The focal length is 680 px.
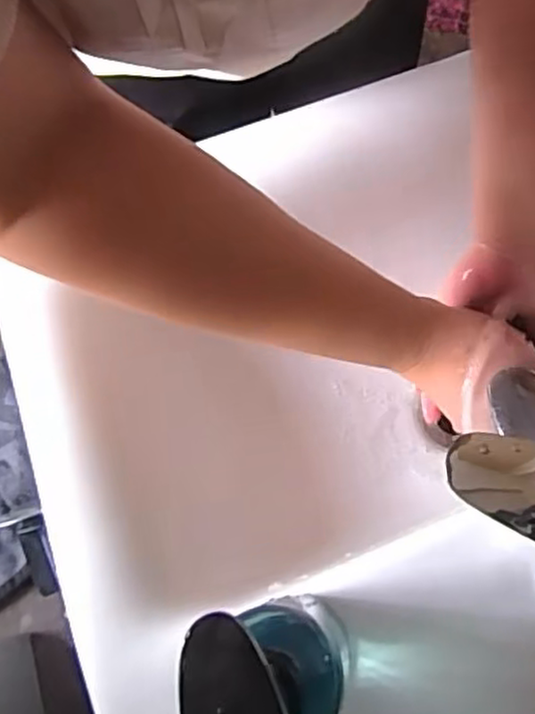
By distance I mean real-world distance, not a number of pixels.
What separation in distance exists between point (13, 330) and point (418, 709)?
1.106ft

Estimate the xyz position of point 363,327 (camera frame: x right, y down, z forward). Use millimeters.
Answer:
(55, -18, 367)

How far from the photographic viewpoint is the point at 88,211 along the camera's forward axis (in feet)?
0.97

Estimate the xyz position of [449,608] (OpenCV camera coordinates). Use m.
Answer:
(0.110, 0.143, 0.400)

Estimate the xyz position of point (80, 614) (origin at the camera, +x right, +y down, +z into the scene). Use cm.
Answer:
(-9.9, 14.1, 43.1)

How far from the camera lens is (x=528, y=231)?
1.336 feet

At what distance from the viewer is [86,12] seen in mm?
256

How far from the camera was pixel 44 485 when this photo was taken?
0.45 metres

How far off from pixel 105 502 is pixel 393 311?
0.21 m

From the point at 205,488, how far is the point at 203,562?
4.5 centimetres

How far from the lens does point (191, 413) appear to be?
1.582ft

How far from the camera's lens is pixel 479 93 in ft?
1.21

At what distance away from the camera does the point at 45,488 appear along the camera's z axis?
45.3 centimetres

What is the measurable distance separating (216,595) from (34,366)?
7.23 inches

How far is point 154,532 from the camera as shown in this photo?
0.45 metres

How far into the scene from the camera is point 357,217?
0.57 metres
